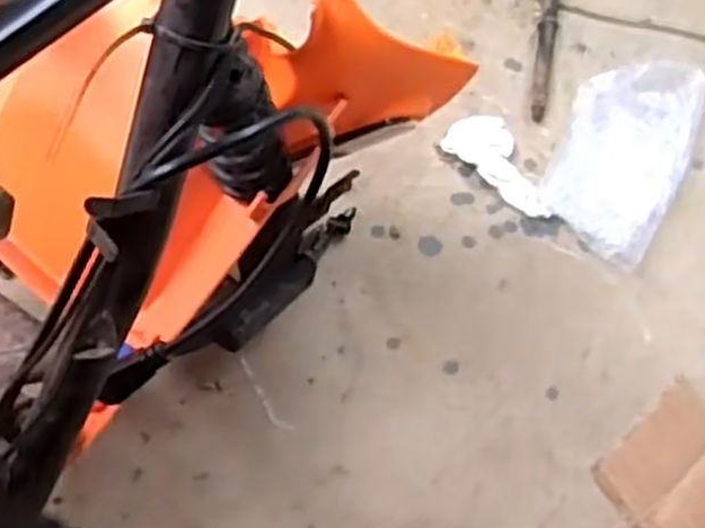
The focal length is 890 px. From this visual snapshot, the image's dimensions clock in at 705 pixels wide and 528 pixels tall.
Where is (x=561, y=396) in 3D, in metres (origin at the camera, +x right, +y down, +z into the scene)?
(0.177, 0.114, 0.763)

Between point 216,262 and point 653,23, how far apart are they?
646mm

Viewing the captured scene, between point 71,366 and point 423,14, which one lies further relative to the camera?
point 423,14

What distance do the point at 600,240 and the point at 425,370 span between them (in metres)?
0.207

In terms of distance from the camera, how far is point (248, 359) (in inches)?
29.55

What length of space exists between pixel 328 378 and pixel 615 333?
259mm

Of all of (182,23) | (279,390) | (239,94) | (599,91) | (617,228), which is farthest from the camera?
(599,91)

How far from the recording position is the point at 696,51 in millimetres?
984

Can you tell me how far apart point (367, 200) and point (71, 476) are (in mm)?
361

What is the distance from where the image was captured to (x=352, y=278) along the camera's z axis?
2.625 ft

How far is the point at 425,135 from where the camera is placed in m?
0.878

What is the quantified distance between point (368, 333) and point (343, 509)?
159mm

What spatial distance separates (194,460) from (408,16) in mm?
524

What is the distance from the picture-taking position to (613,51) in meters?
0.973

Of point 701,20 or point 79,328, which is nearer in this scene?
point 79,328

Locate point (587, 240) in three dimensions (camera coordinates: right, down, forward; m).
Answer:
(0.214, -0.019, 0.836)

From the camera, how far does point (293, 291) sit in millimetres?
709

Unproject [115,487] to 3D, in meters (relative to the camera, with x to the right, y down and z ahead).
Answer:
(-0.190, 0.179, 0.687)

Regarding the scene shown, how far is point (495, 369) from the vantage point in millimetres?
775

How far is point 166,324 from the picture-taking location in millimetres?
573

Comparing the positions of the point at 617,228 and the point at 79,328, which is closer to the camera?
the point at 79,328

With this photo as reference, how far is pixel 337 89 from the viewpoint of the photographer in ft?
1.777

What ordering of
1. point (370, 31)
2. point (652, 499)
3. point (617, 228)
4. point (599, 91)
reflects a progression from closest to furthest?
point (370, 31)
point (652, 499)
point (617, 228)
point (599, 91)
